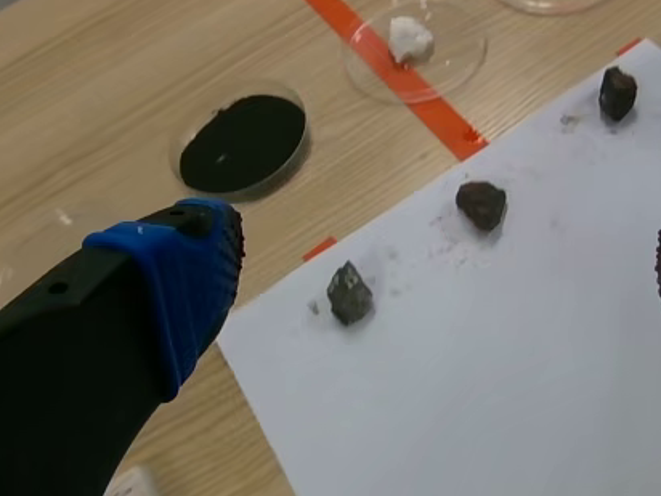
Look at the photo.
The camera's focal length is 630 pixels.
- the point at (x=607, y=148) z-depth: 0.325 meters.
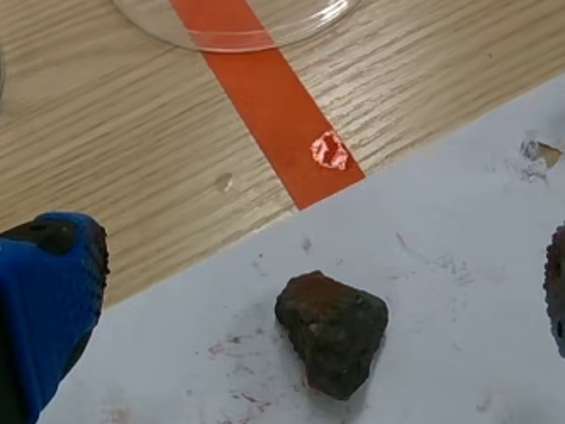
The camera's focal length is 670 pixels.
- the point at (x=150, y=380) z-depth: 0.156 meters.
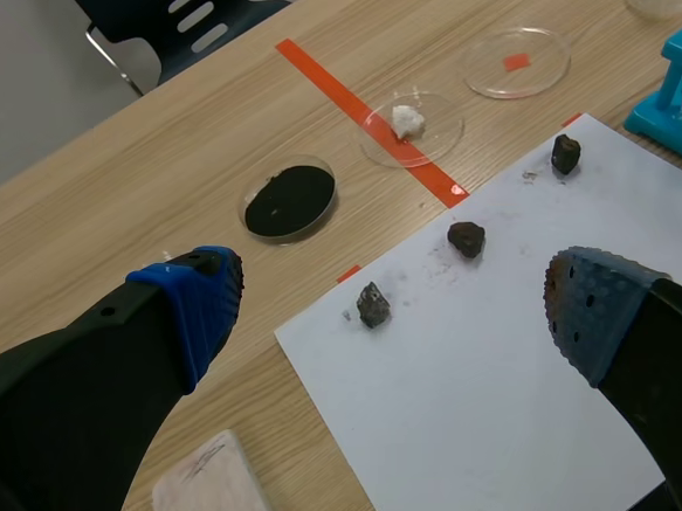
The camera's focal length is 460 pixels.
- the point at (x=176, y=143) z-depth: 0.497 meters.
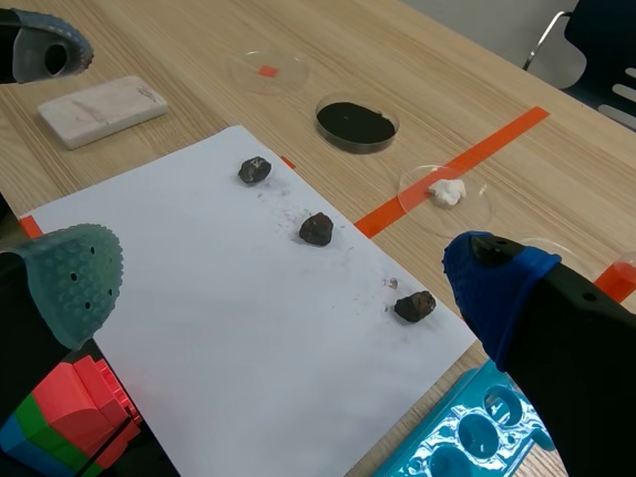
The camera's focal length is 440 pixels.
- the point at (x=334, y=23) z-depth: 0.598 meters.
